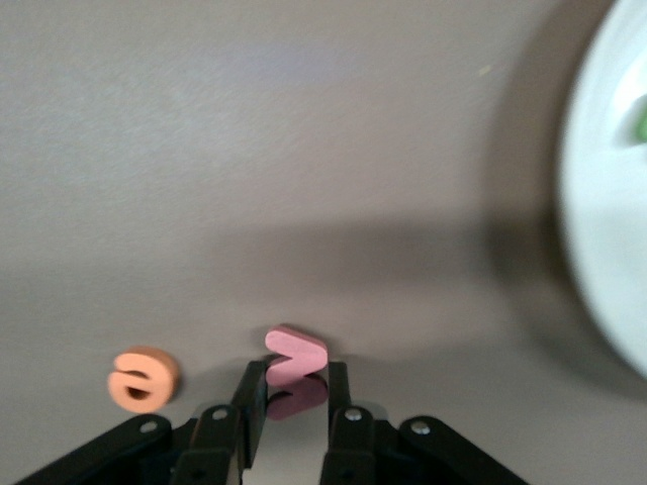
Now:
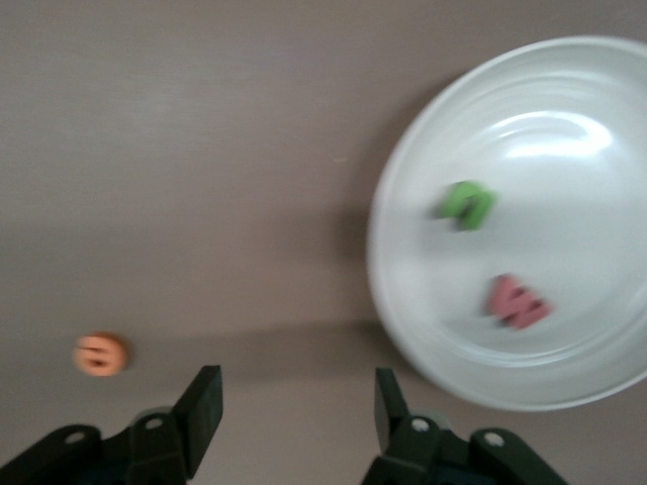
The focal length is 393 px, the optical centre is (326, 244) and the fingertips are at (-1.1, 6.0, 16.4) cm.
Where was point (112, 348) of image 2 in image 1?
[157, 372]
